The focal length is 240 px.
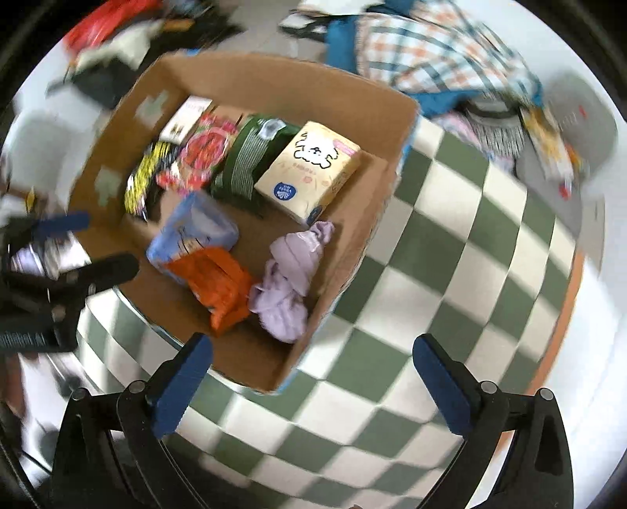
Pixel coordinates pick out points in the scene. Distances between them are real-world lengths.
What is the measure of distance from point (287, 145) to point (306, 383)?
10.60 inches

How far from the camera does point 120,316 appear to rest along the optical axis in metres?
0.287

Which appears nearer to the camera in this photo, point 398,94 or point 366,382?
point 398,94

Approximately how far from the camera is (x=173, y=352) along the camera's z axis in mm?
276

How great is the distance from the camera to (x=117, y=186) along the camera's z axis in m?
0.253

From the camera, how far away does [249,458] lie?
263 mm

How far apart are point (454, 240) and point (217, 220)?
0.878ft

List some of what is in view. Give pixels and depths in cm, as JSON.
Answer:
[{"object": "orange snack pack", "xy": [220, 282], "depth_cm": 19.5}, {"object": "green pack", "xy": [247, 157], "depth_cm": 22.1}, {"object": "light blue pack", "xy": [192, 231], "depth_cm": 23.6}, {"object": "cardboard box", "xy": [396, 129], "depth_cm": 19.5}, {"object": "green-and-white checkered cloth", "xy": [451, 282], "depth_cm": 25.0}, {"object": "lilac plush sock", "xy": [290, 274], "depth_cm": 21.0}]

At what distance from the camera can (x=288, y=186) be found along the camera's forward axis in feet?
0.698

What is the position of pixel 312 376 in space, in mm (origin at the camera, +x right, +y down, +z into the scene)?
(1, 128, 260)

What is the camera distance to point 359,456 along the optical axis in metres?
0.251

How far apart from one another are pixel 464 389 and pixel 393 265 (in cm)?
20.0

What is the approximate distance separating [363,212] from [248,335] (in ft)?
0.574

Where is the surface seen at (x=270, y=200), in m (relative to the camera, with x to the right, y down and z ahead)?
(-0.041, -0.066, 0.237)

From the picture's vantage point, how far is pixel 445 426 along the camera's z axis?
0.243 meters

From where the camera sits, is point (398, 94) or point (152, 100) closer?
point (398, 94)

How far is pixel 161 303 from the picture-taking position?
7.22 inches

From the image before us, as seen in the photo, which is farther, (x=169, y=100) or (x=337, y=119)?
(x=169, y=100)
